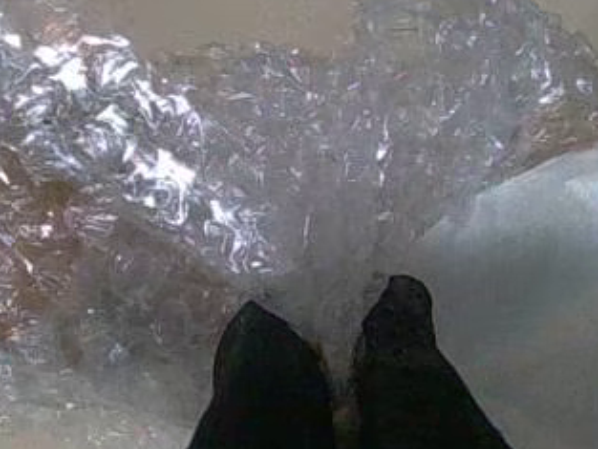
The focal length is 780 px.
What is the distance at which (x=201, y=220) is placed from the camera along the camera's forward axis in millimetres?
102

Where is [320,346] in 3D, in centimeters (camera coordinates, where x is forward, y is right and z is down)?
(9.1, 0.2, 1.4)

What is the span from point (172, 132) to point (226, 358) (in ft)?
0.122

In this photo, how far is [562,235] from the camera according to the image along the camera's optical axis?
0.401ft

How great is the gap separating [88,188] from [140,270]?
14 mm

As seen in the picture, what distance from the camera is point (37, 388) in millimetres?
119

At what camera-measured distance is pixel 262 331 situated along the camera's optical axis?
8.2 cm

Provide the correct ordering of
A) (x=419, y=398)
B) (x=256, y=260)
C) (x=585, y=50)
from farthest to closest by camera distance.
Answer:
(x=585, y=50), (x=256, y=260), (x=419, y=398)

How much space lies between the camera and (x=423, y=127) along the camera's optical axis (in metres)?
0.111

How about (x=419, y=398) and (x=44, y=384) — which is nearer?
(x=419, y=398)

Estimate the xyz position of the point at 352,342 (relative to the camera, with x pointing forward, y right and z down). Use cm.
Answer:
(9.0, 0.6, 1.4)

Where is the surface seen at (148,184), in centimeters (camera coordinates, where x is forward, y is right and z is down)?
(10.4, -2.1, -0.5)

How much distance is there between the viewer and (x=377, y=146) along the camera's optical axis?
10.6cm

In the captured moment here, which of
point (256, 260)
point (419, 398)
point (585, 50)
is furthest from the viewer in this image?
point (585, 50)

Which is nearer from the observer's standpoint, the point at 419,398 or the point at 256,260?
the point at 419,398

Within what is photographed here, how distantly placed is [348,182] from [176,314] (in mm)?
30

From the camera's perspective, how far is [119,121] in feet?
0.348

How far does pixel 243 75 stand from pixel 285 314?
1.39 inches

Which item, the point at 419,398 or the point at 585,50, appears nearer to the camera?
the point at 419,398

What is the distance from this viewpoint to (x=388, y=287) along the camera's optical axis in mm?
92

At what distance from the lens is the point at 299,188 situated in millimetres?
101

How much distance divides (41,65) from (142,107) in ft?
0.054

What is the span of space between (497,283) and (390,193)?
27mm
